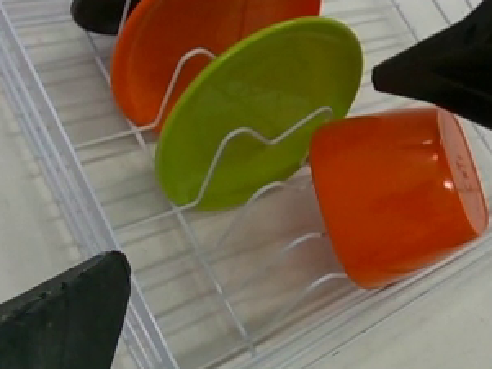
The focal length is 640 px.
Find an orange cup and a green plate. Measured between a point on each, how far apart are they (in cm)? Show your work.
Orange cup: at (402, 201), depth ≈ 35.8 cm
Green plate: at (301, 66), depth ≈ 37.0 cm
Gap in the image plane ≈ 9.7 cm
Depth gap = 37.0 - 35.8 = 1.2 cm
Straight-line distance = √(gap in the image plane² + depth gap²) = √(9.7² + 1.2²) = 9.8 cm
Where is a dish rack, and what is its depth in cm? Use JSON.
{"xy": [246, 299], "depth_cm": 41.5}
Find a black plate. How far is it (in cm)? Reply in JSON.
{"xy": [97, 5], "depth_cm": 36.7}
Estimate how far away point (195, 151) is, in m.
0.357
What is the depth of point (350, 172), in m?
0.366
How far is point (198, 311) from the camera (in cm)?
39.5
